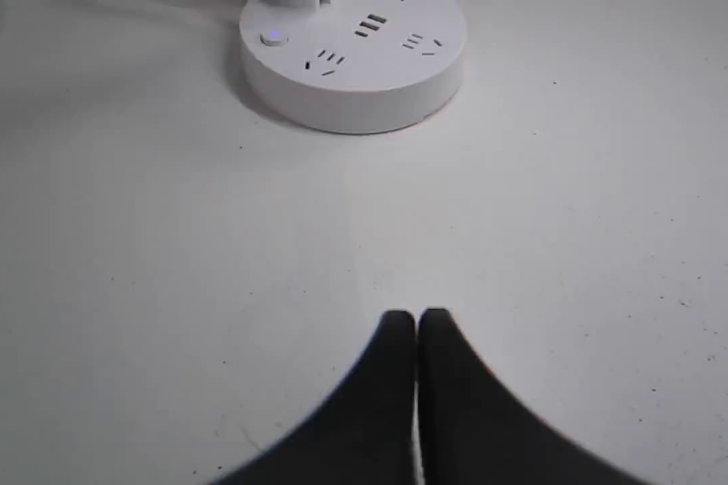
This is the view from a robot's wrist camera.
Guess how far the white power strip is from the lens. Give it in meters. Answer in a sentence.
Answer:
The camera sees the white power strip at a depth of 0.365 m.
Determine whether the gripper is lined up with the white power strip to a tolerance of 0.025 m. Return a boolean.
Answer:
false
